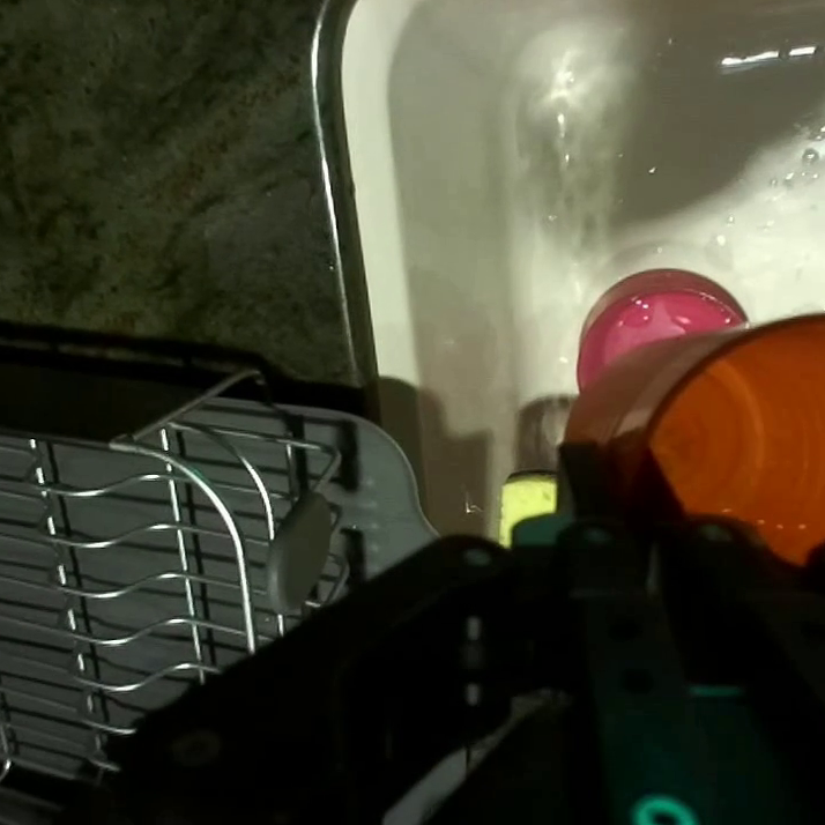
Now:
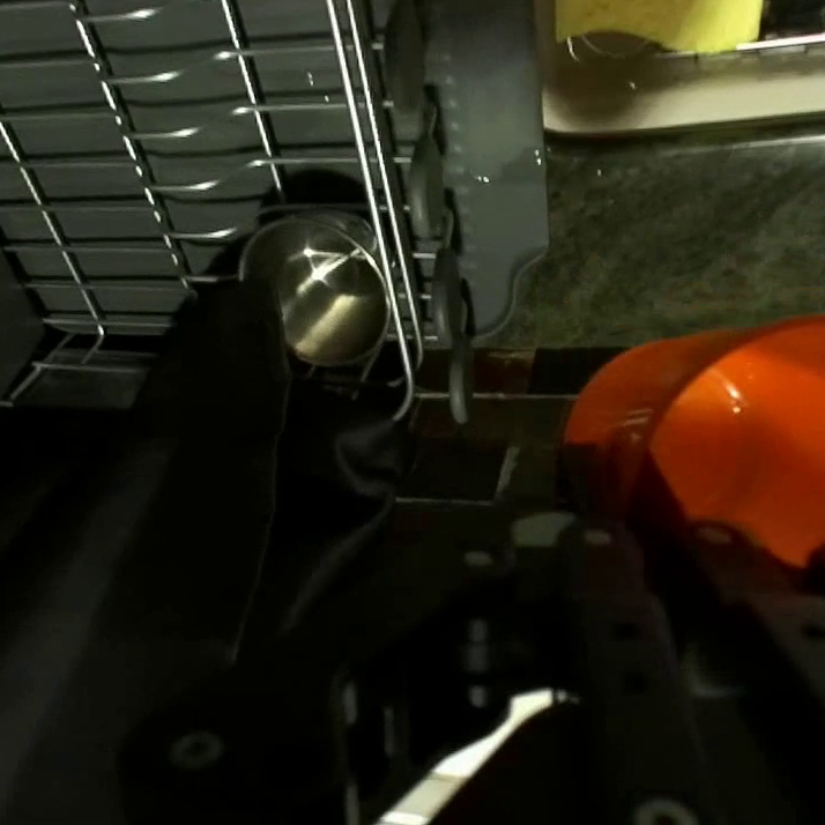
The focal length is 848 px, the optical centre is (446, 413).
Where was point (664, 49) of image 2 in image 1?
hidden
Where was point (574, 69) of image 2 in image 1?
hidden
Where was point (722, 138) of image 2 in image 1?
hidden
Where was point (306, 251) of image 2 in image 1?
hidden
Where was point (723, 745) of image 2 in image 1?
on the gripper
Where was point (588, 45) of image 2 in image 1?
hidden
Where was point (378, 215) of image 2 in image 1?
hidden
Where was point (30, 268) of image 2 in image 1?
out of view
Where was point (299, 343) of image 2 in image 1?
out of view
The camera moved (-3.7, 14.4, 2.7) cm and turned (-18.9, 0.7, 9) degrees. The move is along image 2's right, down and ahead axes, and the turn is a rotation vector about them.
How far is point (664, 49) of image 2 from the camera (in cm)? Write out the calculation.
Same point in image 1: hidden, so can't triangulate
Estimated depth ~ 49.5 cm
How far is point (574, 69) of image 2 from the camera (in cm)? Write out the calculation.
Same point in image 1: hidden, so can't triangulate
Estimated depth ~ 51.0 cm
